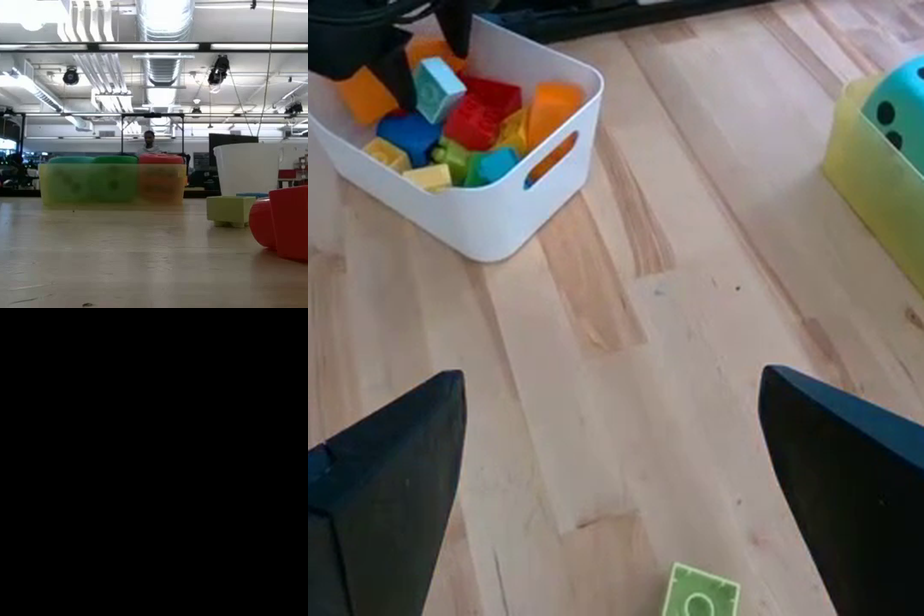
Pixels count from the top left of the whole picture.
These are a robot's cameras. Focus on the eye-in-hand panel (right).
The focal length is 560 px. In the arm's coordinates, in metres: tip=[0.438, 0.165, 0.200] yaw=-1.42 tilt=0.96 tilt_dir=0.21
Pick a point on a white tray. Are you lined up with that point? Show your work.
White tray: at (478, 219)
Spot straight below the gripper: (625, 570)
Offset right in the image ≈ -0.081 m
Offset up in the image ≈ 0.187 m
Image right, in the arm's axes = (cos(yaw), sin(yaw)) = (cos(-1.42), sin(-1.42)) = (0.150, -0.989)
Image up, in the arm's axes = (-sin(yaw), cos(yaw)) = (0.989, 0.150)
Move = offset right × image right + offset up × image up = -0.081 × (0.150, -0.989) + 0.187 × (0.989, 0.150) = (0.173, 0.108) m
Target = tip + move = (0.438, 0.165) + (0.173, 0.108) = (0.611, 0.273) m
Length of the move = √(0.173² + 0.108²) = 0.204 m
Lined up (within 0.02 m)? 0.204 ≥ 0.02, so no
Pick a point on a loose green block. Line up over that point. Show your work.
Loose green block: at (697, 593)
Spot straight below the gripper: (625, 570)
Offset right in the image ≈ 0.032 m
Offset up in the image ≈ -0.013 m
Image right, in the arm's axes = (cos(yaw), sin(yaw)) = (cos(-1.42), sin(-1.42)) = (0.150, -0.989)
Image up, in the arm's axes = (-sin(yaw), cos(yaw)) = (0.989, 0.150)
Move = offset right × image right + offset up × image up = 0.032 × (0.150, -0.989) + (-0.013) × (0.989, 0.150) = (-0.008, -0.034) m
Target = tip + move = (0.438, 0.165) + (-0.008, -0.034) = (0.430, 0.131) m
Length of the move = √((-0.008)² + (-0.034)²) = 0.035 m
Lined up before the move (within 0.02 m)? 0.035 ≥ 0.02, so no
